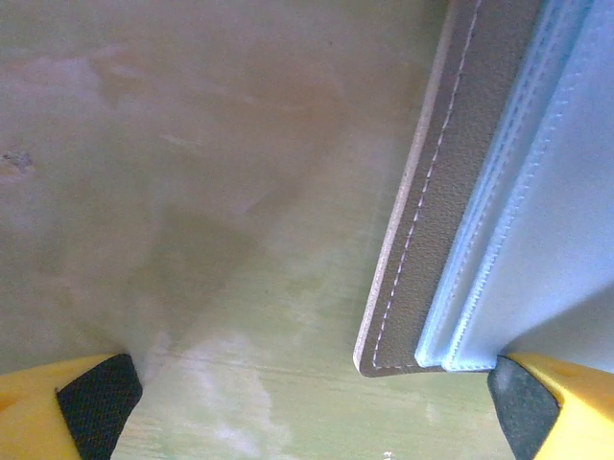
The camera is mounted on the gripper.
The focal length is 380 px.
| more distant: the spot at pixel (489, 108) or the spot at pixel (208, 367) | The spot at pixel (208, 367). |
| distance from the spot at pixel (40, 426) to the spot at pixel (489, 108) | 9.5 centimetres. |
| lens-to-spot at pixel (511, 226) distance | 7.5 centimetres. |
| the spot at pixel (159, 281) distance from viewpoint | 8.0 centimetres. |
| the spot at pixel (40, 426) distance from lens | 6.3 centimetres. |
| the spot at pixel (601, 164) distance from viewpoint | 7.1 centimetres. |
| the spot at pixel (508, 320) depth from viewpoint | 8.5 centimetres. |
